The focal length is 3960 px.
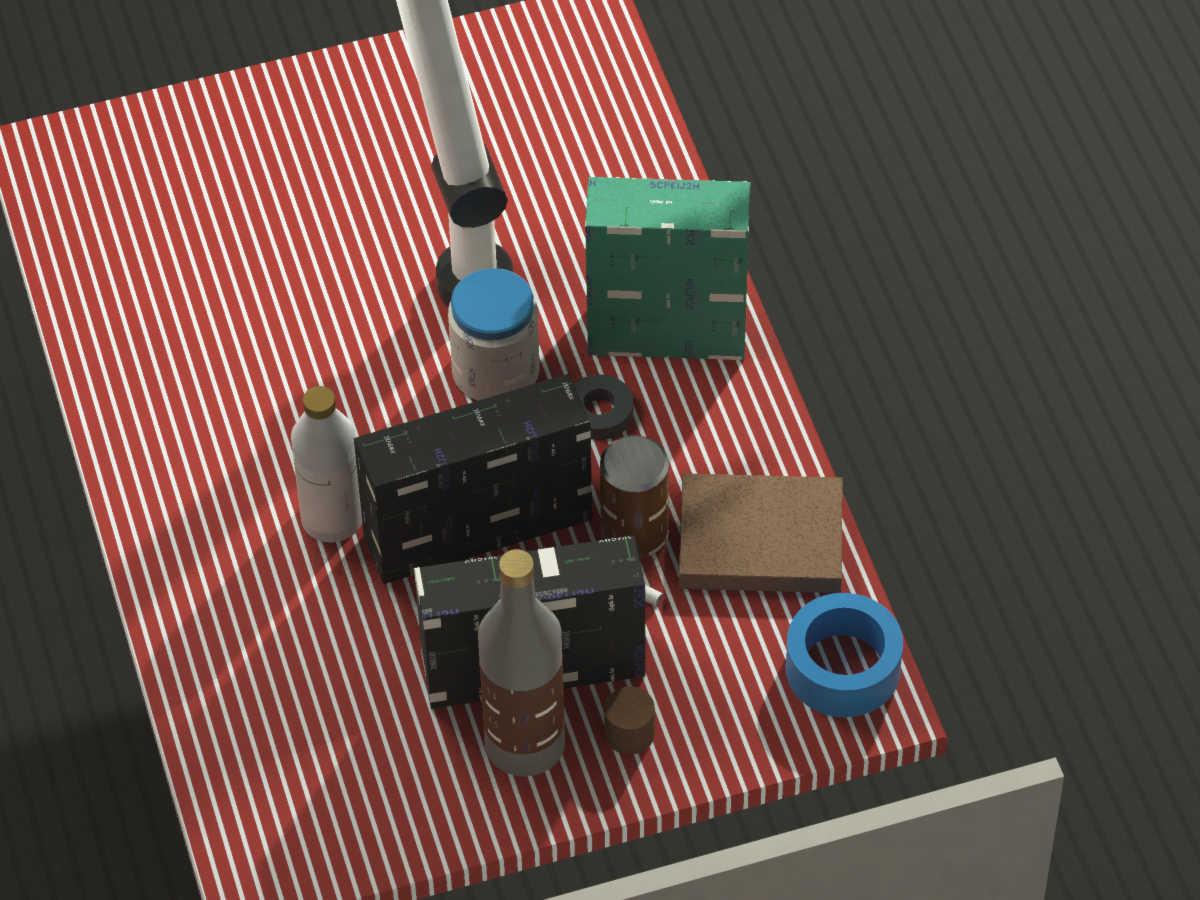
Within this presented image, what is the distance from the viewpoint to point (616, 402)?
12.975ft

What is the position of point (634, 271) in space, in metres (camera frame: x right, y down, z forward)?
(0.034, -0.176, 3.898)

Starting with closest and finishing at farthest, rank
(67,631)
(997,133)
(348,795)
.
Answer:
(348,795) → (67,631) → (997,133)

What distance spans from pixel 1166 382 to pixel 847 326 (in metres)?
0.403

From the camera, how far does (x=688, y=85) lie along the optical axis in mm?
5206

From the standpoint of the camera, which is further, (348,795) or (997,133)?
(997,133)

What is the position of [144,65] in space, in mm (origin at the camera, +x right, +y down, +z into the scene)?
(-602, -508, 5236)

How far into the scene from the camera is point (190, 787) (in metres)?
3.721

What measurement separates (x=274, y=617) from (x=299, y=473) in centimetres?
14.4

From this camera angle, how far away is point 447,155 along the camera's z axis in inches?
151.91

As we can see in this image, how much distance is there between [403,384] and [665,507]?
1.098 ft

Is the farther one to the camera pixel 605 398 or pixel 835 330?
pixel 835 330

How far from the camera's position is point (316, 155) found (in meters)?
4.171

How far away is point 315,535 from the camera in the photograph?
3880mm

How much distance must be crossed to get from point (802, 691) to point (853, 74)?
5.363 feet

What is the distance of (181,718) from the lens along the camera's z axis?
3766mm

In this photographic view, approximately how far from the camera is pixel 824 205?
5085 millimetres
